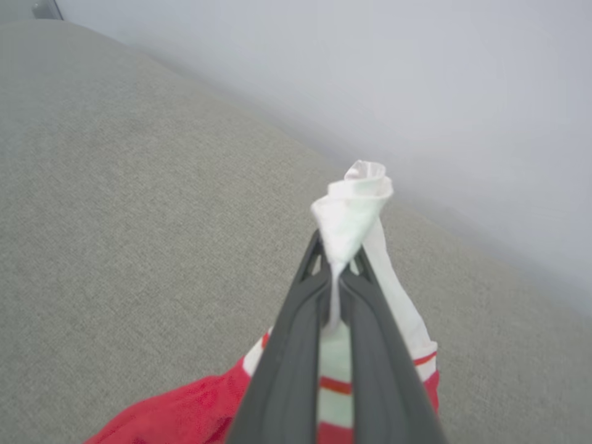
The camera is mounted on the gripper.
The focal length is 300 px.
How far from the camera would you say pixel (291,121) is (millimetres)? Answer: 544 mm
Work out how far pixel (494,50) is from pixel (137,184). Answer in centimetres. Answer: 39.4 cm
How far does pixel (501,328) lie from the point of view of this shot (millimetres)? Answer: 252 mm
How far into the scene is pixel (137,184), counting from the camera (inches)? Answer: 12.2 in
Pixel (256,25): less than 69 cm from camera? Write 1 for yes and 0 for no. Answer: 1
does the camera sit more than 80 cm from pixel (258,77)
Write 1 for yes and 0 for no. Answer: 0
